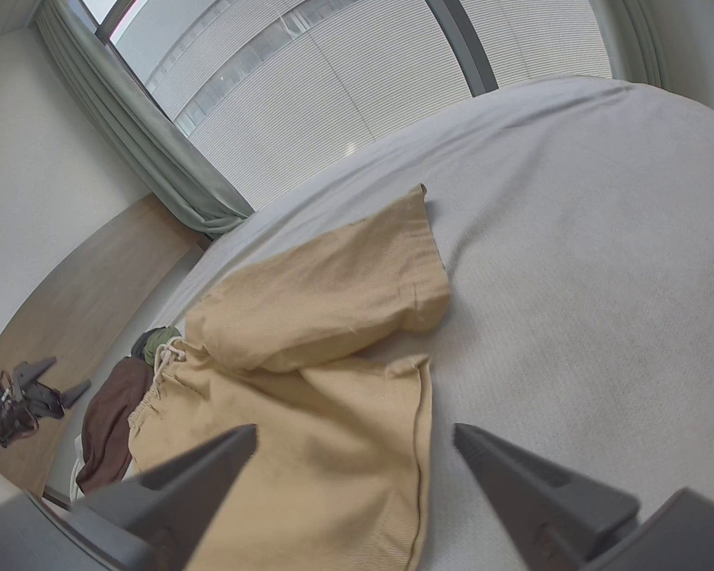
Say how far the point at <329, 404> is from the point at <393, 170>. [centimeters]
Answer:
That's roughly 42.1 cm.
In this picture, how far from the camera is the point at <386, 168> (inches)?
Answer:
Maybe 18.6 in.
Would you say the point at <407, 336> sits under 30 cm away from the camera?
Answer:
yes
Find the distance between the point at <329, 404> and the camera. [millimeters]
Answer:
Depth: 125 mm.
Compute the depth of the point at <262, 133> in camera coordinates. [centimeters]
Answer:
About 103.5 cm.
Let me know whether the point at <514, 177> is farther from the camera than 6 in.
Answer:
yes
